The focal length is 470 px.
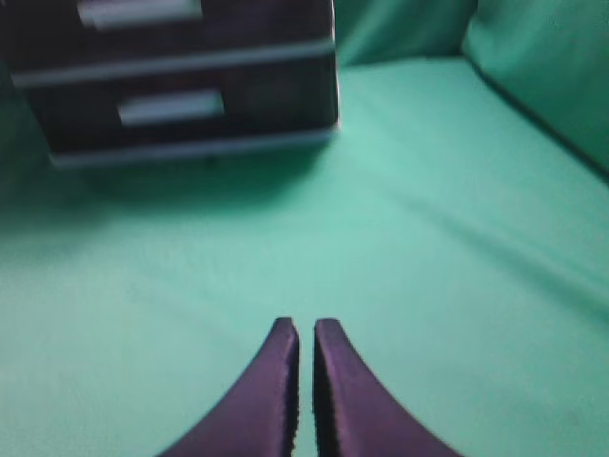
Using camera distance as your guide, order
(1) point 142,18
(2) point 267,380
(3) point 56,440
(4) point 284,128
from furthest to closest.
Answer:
(4) point 284,128 → (1) point 142,18 → (3) point 56,440 → (2) point 267,380

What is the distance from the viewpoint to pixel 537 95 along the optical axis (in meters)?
0.46

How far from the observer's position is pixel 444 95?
0.53 m

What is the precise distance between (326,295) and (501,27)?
40.0 cm

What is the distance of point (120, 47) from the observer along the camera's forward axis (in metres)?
0.44

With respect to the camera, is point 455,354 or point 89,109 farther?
point 89,109

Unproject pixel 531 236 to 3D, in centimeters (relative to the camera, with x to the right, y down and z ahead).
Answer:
(15.6, 1.8, 32.7)

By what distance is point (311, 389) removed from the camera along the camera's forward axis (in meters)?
0.25

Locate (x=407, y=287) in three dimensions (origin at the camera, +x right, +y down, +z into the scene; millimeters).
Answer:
(66, 49, 305)

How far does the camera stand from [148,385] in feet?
0.89

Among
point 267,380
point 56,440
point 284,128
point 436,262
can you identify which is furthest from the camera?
point 284,128

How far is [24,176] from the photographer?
0.51 metres

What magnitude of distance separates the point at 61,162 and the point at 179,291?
0.930ft

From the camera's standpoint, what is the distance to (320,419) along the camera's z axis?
0.10 meters

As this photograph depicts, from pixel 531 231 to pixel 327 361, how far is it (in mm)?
285

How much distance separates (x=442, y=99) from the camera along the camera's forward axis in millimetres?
526

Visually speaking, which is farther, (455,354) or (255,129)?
(255,129)

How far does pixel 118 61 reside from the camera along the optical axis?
44.4 centimetres

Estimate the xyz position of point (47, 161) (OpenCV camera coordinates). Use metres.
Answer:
(-0.294, -0.057, 0.534)

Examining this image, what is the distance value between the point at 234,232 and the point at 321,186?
0.295 ft

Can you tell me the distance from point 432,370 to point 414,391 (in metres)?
0.02

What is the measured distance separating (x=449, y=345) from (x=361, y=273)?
0.254 ft

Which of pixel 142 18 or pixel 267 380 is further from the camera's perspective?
pixel 142 18
